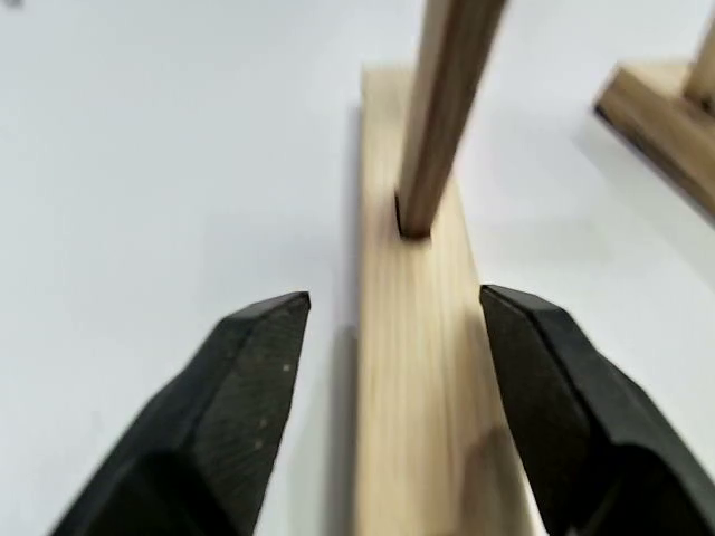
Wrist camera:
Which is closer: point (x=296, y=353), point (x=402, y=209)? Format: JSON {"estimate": "point (x=296, y=353)"}
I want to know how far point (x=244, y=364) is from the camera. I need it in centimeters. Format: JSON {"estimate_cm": 6.2}
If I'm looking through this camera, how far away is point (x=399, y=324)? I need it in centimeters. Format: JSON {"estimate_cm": 9.9}
